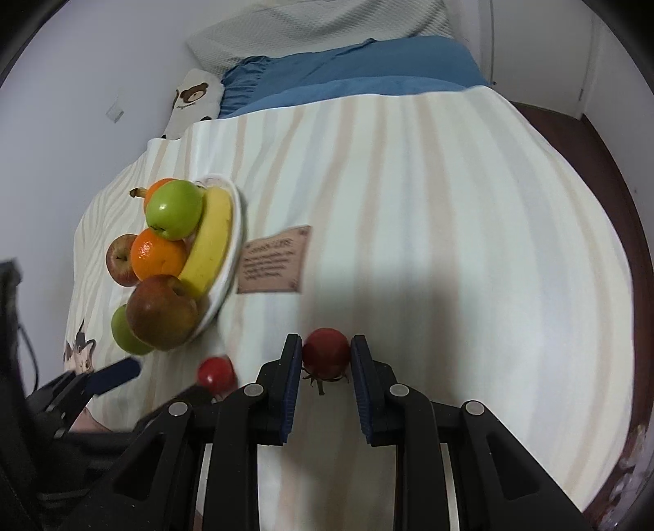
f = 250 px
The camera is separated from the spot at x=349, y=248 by 15.6 centimeters.
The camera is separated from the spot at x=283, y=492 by 12.2 centimeters.
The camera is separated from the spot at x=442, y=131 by 16.6 centimeters.
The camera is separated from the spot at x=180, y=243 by 21.7 centimeters.
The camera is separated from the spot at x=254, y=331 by 17.3 centimeters.
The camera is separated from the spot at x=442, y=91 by 20.7 centimeters.
